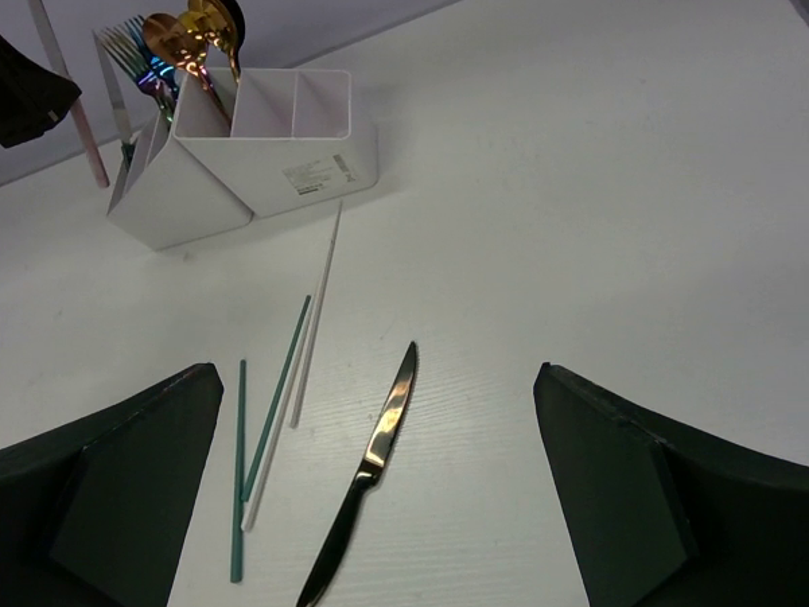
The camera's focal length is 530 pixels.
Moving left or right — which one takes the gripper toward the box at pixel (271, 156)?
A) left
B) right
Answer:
A
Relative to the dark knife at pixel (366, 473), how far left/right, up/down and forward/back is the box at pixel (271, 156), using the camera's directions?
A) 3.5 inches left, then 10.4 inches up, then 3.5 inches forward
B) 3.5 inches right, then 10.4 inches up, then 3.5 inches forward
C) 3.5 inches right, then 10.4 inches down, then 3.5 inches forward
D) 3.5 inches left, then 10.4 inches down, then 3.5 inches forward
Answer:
A
